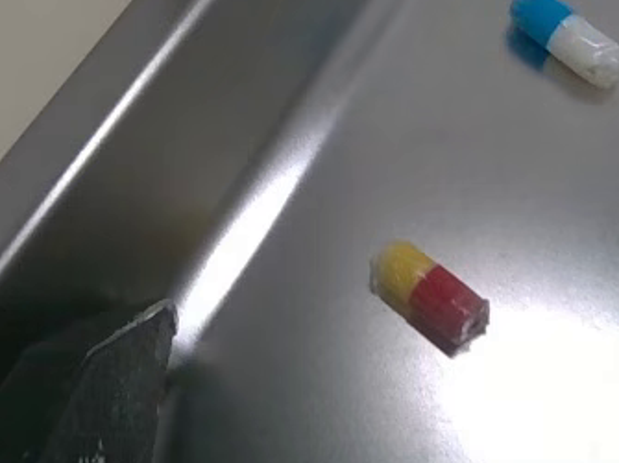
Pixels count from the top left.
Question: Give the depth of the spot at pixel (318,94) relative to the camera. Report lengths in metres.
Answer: 0.128

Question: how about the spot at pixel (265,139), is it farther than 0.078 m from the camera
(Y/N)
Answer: Y

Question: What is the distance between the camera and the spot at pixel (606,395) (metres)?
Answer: 0.097

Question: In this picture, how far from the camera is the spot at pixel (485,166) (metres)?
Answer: 0.118

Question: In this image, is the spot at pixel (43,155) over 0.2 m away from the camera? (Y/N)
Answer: N

